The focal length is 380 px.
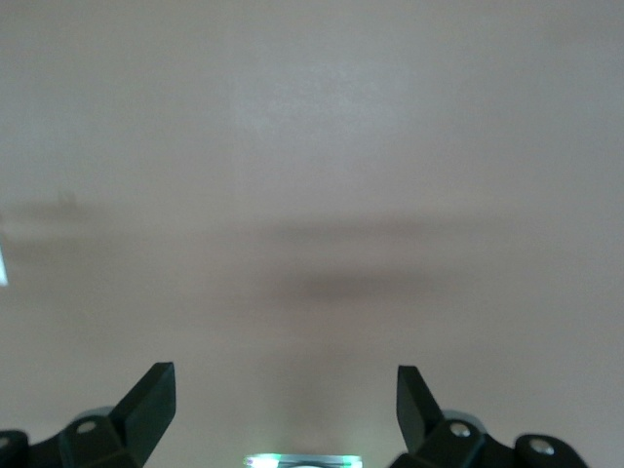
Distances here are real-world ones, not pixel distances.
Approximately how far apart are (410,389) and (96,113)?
601 millimetres

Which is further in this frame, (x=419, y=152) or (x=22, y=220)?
(x=22, y=220)

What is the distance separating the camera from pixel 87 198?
58.2 cm

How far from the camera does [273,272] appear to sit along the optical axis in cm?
58.9

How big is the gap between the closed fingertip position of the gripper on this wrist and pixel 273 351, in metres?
0.477

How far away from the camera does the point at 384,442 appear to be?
25.35 inches

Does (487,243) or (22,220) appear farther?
(22,220)

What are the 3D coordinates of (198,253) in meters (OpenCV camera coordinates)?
(-0.182, 0.029, 0.590)

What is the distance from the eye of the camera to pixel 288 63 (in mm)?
520

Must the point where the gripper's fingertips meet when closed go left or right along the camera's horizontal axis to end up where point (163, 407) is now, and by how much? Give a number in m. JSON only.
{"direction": "left", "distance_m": 0.045}

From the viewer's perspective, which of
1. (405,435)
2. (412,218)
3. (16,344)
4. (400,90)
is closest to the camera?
(405,435)

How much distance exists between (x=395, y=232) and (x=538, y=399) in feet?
1.201

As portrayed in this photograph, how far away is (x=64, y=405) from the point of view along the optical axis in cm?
67.0

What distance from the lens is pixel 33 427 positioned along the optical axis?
68.5 cm

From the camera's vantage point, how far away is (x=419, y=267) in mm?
572

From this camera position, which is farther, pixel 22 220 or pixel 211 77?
pixel 22 220

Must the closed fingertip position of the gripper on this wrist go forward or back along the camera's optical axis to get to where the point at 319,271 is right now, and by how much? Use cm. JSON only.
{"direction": "forward", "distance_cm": 42.0}

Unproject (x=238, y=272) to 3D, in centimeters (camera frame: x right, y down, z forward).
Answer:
(-11.9, 5.8, 59.3)

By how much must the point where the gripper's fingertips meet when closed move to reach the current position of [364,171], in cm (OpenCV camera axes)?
(8.3, -15.3, 38.3)

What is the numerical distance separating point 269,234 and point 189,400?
0.332 m

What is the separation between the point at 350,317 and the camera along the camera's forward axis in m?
0.597

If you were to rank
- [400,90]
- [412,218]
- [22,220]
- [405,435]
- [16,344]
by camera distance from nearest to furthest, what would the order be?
[405,435] < [400,90] < [412,218] < [22,220] < [16,344]

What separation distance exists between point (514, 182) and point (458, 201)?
0.081m

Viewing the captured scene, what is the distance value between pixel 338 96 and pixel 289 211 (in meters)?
0.178

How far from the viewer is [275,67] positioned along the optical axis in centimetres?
52.3

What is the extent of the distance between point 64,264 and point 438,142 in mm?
613

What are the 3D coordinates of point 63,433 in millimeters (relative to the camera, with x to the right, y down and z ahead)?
(-76, 60, 113)
